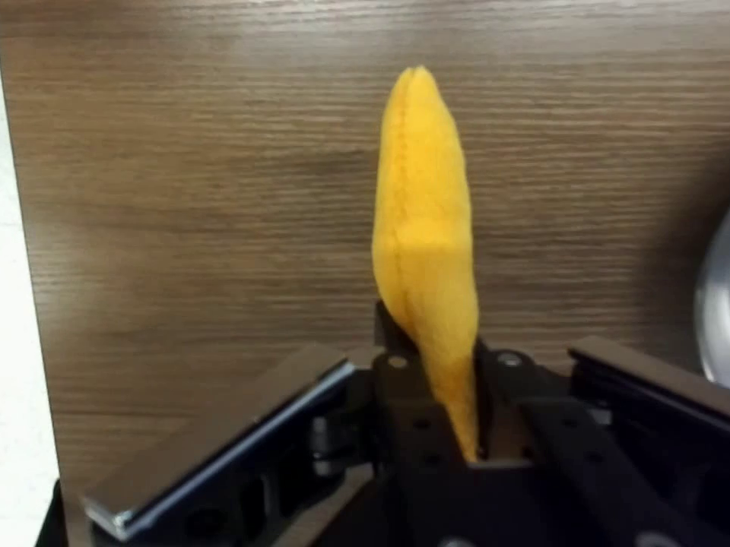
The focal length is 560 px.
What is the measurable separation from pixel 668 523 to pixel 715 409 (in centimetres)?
4.4

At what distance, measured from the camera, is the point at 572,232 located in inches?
8.91

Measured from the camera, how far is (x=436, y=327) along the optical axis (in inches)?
5.62

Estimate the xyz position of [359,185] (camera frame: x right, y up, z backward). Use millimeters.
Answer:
(-3, 35, -224)

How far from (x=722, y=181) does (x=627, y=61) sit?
0.058 metres

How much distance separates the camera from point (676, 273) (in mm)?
229

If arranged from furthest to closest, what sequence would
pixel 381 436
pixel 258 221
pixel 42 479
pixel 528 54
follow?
pixel 42 479, pixel 258 221, pixel 528 54, pixel 381 436

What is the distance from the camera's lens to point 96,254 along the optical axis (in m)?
0.235

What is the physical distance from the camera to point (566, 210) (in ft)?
0.735

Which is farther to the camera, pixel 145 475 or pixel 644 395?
pixel 644 395

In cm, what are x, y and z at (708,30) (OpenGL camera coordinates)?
(12.0, 8.5, -20.5)

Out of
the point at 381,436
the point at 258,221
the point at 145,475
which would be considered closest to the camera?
the point at 145,475

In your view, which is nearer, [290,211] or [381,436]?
[381,436]

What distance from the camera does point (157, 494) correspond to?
0.084 meters

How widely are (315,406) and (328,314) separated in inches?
5.10

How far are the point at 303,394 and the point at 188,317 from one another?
5.71 inches

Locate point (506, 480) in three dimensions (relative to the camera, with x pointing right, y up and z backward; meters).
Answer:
(0.023, -0.035, -0.094)

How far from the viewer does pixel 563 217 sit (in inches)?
8.86

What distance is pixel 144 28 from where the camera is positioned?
210 millimetres

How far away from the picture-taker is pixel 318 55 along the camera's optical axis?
0.211 m

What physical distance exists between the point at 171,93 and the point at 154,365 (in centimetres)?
11.9

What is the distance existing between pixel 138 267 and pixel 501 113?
161 mm
